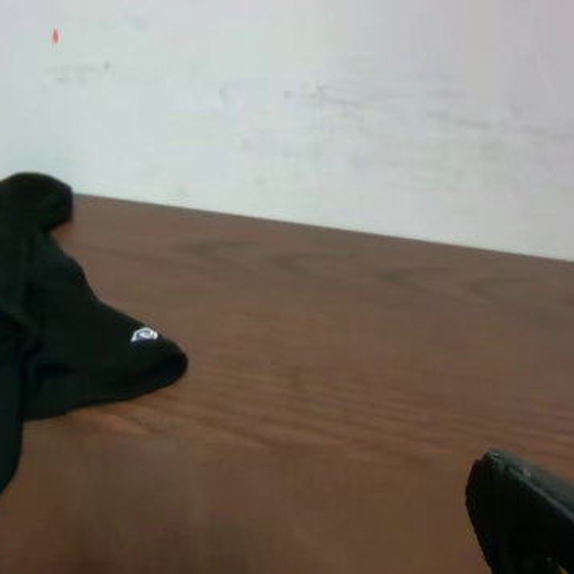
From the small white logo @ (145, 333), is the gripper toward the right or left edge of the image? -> right
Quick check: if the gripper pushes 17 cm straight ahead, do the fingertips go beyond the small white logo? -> no
